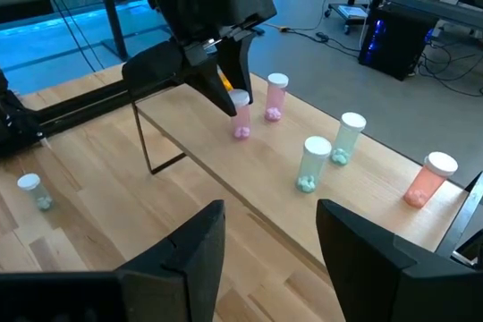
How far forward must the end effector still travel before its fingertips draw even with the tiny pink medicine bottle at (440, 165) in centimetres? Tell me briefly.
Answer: Around 16 centimetres forward.
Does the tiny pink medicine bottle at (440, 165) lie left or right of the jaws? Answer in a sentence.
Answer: That's right.
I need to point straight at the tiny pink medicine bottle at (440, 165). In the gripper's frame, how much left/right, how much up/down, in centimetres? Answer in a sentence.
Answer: It's 17 centimetres right and 4 centimetres down.
